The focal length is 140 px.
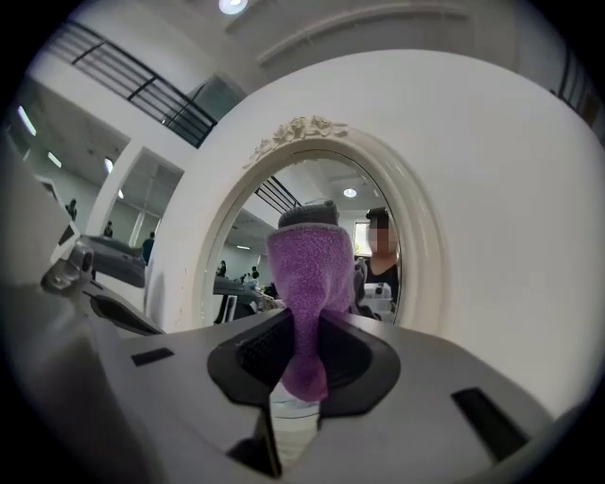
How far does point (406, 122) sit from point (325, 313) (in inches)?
12.40

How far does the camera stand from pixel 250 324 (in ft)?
0.241

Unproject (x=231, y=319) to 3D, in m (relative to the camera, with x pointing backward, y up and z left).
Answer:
(-0.843, -0.539, 0.507)

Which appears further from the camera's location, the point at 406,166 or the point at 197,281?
the point at 197,281

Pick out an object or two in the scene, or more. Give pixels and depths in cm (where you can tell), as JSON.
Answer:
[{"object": "mirror", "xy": [250, 254]}, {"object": "cloth", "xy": [307, 283], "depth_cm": 9.6}]

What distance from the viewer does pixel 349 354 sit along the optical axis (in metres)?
0.064

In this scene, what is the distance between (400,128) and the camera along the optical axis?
177mm

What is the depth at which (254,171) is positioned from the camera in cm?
36.6

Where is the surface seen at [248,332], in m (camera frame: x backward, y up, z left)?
(-0.064, -0.048, 0.030)

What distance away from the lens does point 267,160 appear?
351 millimetres

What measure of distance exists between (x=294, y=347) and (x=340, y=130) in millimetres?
329

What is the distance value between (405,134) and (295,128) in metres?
0.236

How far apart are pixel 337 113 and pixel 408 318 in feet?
1.268

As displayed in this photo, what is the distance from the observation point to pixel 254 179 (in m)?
0.382

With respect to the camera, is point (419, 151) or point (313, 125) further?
point (313, 125)

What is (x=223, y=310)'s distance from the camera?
2.691ft

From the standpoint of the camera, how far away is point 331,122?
0.246 metres

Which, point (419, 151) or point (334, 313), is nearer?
point (334, 313)
